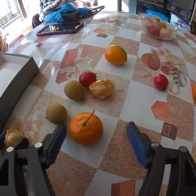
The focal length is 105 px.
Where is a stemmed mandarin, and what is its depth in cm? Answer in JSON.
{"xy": [86, 128], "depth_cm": 9.3}
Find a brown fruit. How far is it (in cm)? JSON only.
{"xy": [56, 113], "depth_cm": 11.3}
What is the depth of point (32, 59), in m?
0.15
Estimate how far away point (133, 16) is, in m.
0.32
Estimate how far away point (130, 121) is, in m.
0.12
